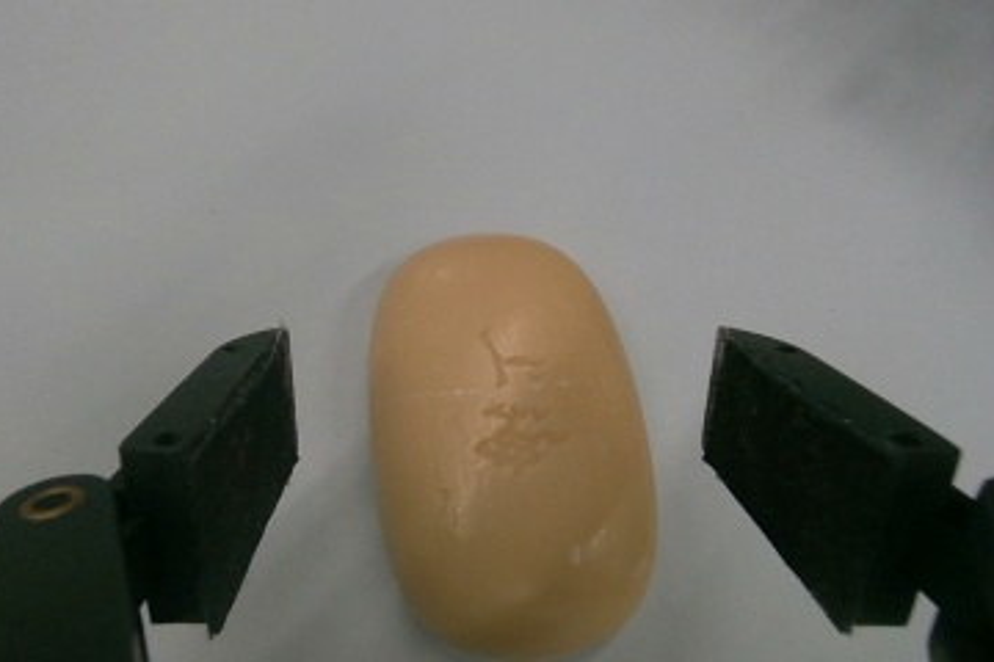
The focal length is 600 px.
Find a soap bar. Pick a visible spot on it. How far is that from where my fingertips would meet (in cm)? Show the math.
Where the fingertips would meet: pixel (487, 371), depth ≈ 11.4 cm
Soap bar: pixel (512, 442), depth ≈ 11.9 cm
Ahead = object depth - fingertip depth = 11.9 - 11.4 = 0.5 cm
Right of the fingertips ≈ 0.5 cm
Down from the fingertips ≈ 1.5 cm
Total distance = sqrt(ahead^2 + right^2 + down^2) = sqrt(0.5^2 + 0.5^2 + 1.5^2) = 1.7 cm
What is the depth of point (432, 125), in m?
0.186
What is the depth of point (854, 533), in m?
0.069
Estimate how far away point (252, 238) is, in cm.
16.6
